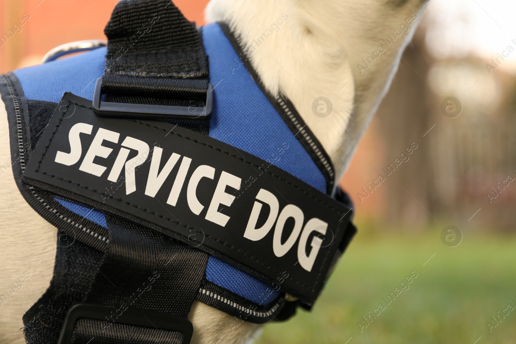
What is the true length of the black velcro strip at (194,194), not its size in pixels?
Answer: Best guess, 148 mm.
How long is the plastic slider buckle at (151,108) in reality?
Answer: About 56 mm.
closest to cam between the metal d-ring at (73,49) and the plastic slider buckle at (151,108)?
Answer: The plastic slider buckle is closer to the camera.
